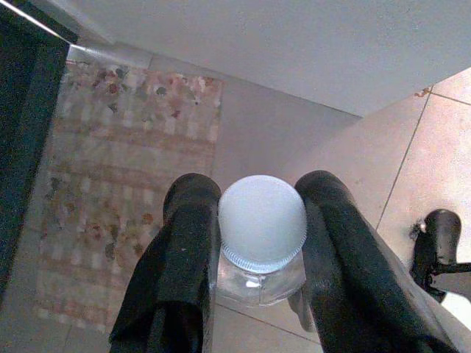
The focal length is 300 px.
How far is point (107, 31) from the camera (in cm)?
60.8
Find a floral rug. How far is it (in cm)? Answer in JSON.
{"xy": [133, 129], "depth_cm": 69.0}
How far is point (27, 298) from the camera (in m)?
0.758
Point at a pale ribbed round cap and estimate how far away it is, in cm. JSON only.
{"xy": [262, 211], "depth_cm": 8.7}
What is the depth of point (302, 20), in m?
0.299
